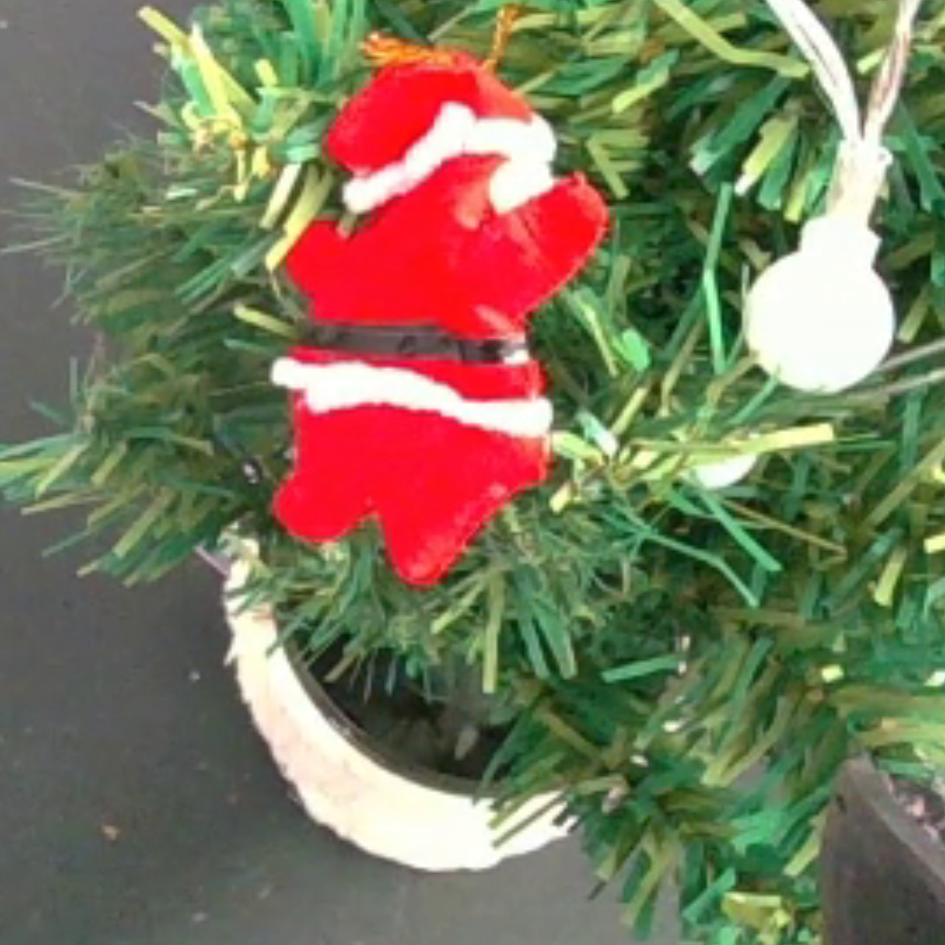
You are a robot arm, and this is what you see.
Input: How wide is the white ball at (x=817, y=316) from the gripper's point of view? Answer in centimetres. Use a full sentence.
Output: A gripper closing on the white ball at (x=817, y=316) needs an opening of about 1.5 cm.
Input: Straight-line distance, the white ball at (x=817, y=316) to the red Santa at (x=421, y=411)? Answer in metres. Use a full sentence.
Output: The distance from the white ball at (x=817, y=316) to the red Santa at (x=421, y=411) is 0.043 m.
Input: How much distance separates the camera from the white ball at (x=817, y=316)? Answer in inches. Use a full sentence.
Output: Measured from the camera, the white ball at (x=817, y=316) is 5.7 in away.
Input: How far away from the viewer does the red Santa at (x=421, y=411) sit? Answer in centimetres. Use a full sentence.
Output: The z-distance from the camera to the red Santa at (x=421, y=411) is 14.8 cm.
